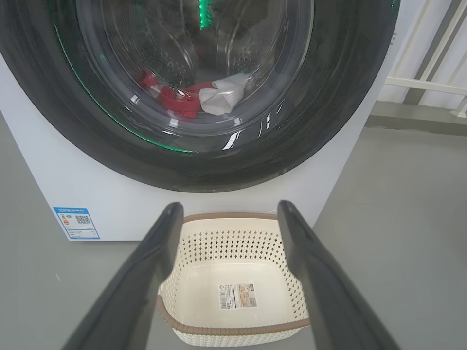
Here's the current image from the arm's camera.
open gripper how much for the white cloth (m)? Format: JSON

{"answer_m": 0.088}

